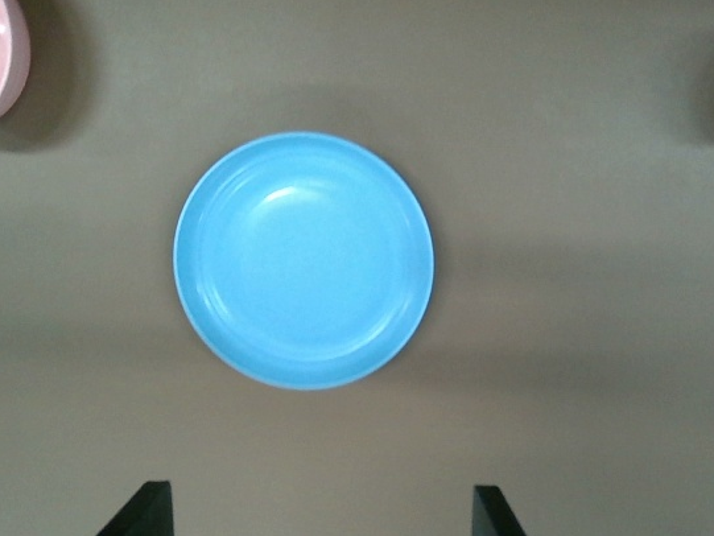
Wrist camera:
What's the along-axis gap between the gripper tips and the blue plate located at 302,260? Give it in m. about 0.259 m
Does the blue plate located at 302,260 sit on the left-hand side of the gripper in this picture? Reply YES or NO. YES
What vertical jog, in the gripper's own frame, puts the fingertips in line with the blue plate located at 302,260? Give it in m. 0.071 m up
